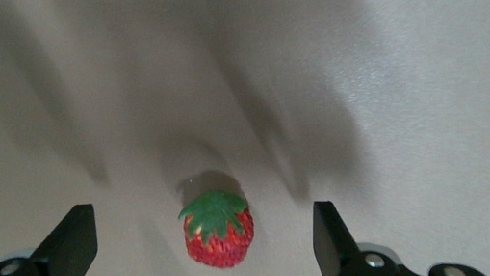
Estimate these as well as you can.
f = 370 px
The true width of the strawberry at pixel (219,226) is 2.8 centimetres.
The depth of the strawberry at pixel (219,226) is 14.5 centimetres.
